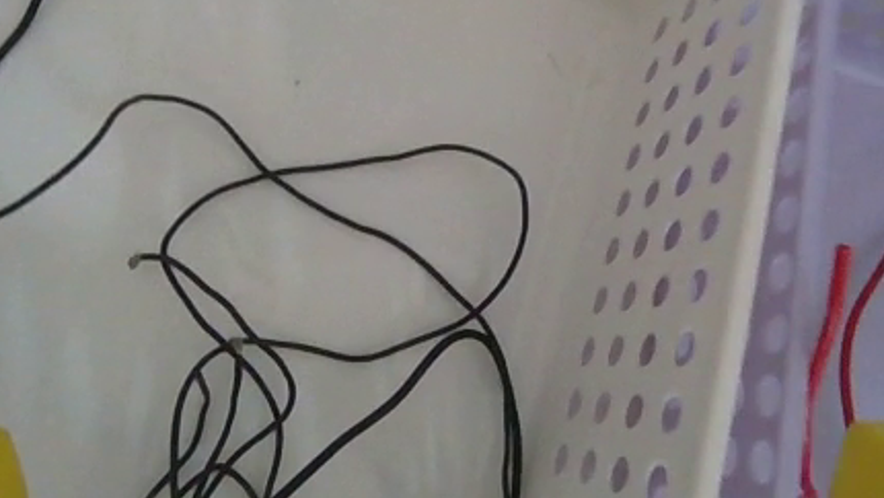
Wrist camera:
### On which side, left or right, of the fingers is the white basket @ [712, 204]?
right

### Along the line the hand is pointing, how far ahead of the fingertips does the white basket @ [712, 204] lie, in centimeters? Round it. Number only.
10

